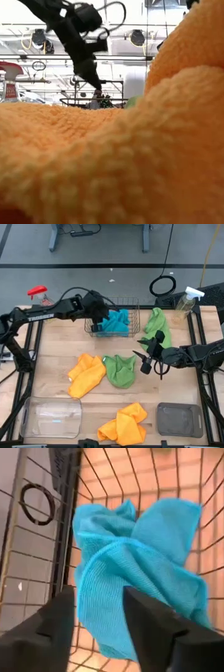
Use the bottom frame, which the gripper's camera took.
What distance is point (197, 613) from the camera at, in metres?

0.191 metres

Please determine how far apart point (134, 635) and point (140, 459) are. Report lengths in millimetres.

267 millimetres

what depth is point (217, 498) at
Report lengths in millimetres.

252 millimetres

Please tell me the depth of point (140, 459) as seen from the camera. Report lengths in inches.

11.7 inches

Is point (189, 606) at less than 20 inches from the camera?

Yep

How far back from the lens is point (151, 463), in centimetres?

28.9 centimetres

